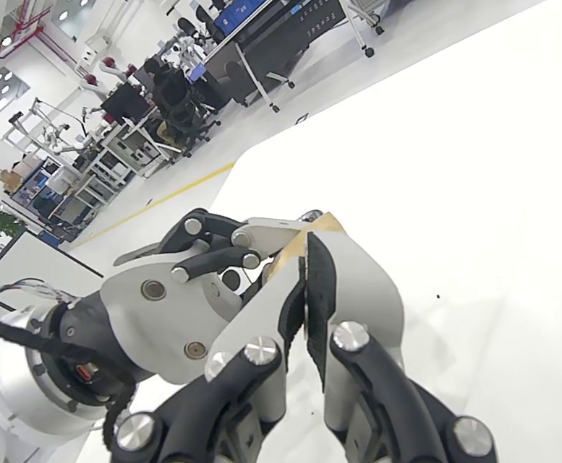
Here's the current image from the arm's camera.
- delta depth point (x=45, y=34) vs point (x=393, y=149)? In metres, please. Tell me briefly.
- 5.11 m farther.
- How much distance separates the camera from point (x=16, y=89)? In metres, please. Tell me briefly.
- Roughly 5.36 m from the viewpoint.
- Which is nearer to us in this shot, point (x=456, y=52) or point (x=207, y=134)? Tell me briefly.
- Point (x=456, y=52) sits closer.
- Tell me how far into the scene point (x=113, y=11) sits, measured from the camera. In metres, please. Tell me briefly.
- 5.36 m, roughly.
